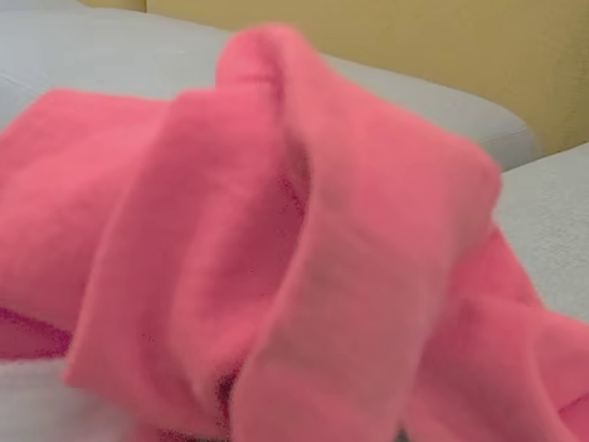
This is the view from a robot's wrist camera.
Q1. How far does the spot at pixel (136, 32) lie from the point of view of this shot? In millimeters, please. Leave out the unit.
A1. 1052

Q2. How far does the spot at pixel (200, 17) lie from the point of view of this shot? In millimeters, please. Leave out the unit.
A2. 1506

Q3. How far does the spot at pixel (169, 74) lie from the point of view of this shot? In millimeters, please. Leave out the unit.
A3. 827

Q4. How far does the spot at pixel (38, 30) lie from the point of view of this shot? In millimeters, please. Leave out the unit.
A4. 1069

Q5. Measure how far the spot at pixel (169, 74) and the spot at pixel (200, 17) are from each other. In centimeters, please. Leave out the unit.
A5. 74.1

